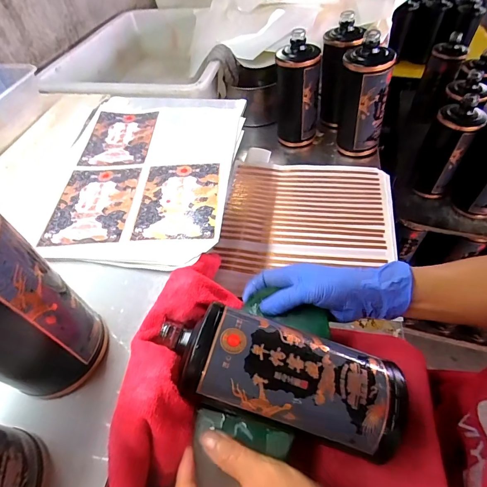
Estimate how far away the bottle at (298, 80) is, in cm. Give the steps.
Endpoints: (298, 28), (298, 147)
True span: about 22.8 cm
Apparent span = 147 - 28 = 119 px
Focal length: about 330 px
Depth = focal length * true span / apparent span = 330 * 22.8 / 119 = 63.2 cm
